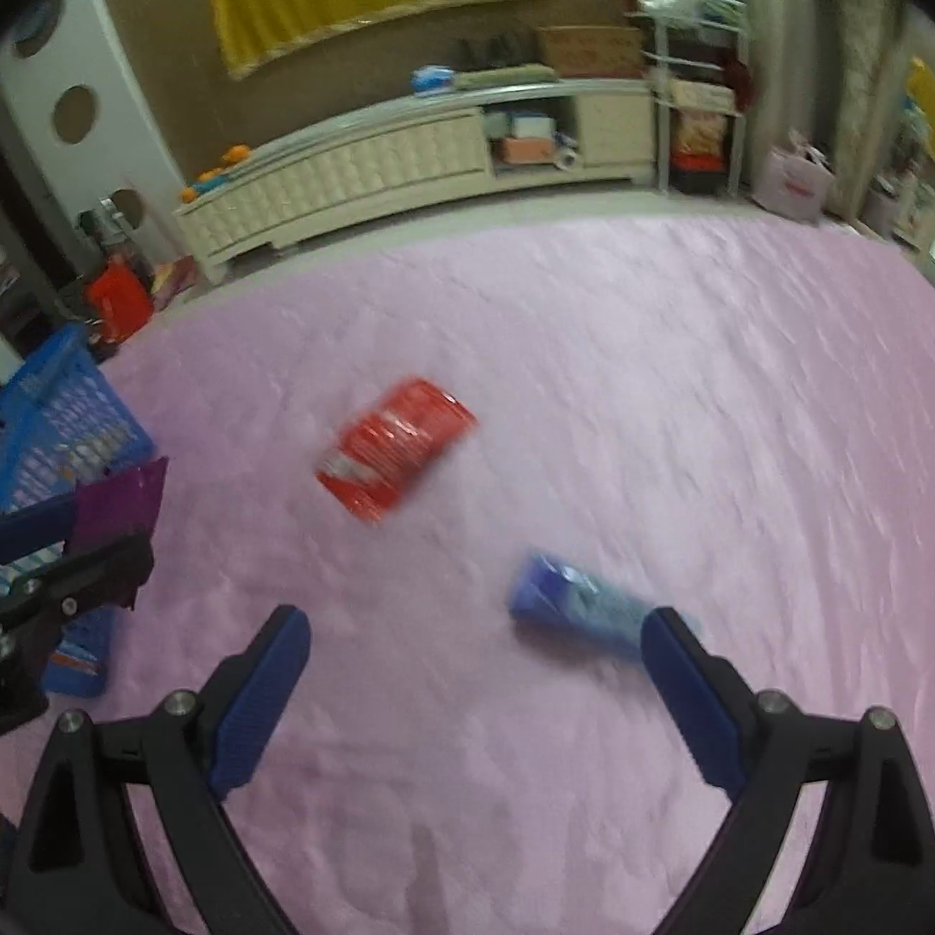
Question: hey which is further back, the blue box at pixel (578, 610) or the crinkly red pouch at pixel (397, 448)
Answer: the crinkly red pouch

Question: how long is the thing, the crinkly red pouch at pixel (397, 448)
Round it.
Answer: about 9 cm

